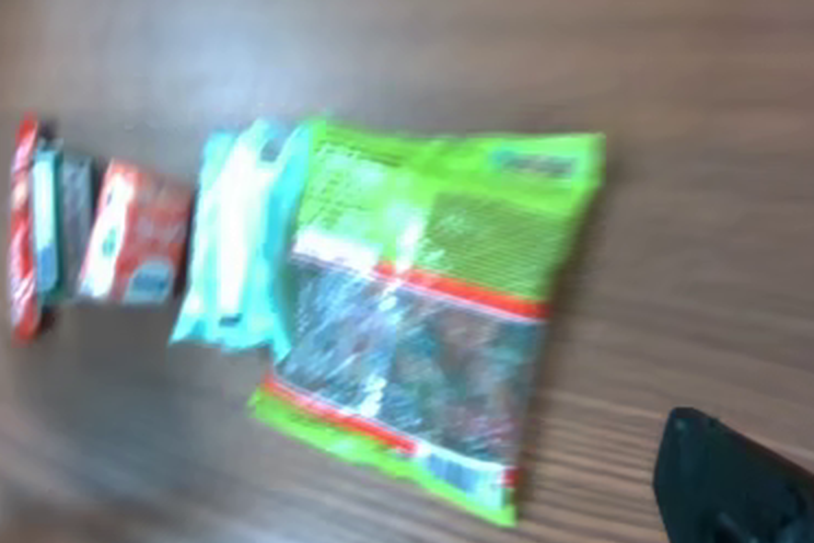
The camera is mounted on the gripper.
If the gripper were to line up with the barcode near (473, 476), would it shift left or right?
Right.
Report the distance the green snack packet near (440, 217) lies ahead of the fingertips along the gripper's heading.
8.7 in.
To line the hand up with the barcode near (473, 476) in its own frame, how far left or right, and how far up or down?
Right by 2.6 in; down by 7.0 in.
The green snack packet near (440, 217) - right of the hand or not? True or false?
True.
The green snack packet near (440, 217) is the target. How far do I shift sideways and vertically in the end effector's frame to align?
Right by 2.1 in; down by 3.2 in.
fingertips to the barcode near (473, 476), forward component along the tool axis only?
6.2 in.
